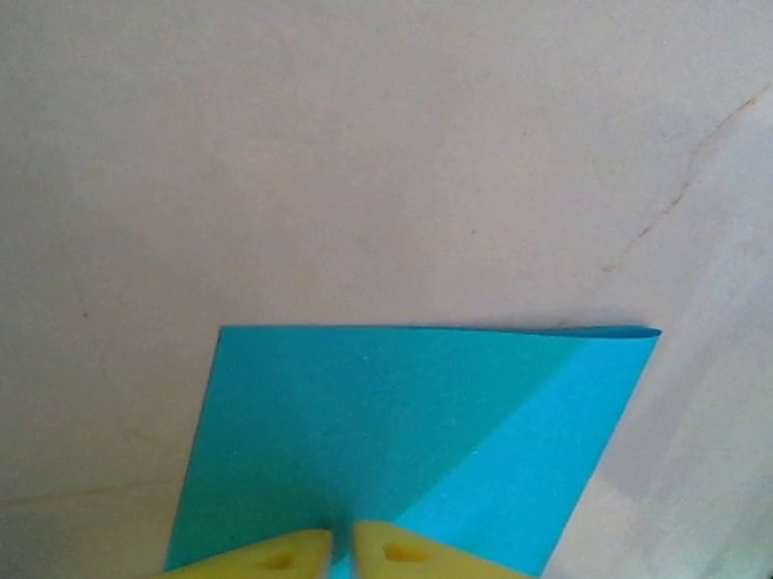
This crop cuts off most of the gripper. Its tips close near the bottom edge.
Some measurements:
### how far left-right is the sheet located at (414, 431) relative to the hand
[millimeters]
right: 13 mm

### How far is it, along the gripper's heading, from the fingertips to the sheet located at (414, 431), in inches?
0.3 in

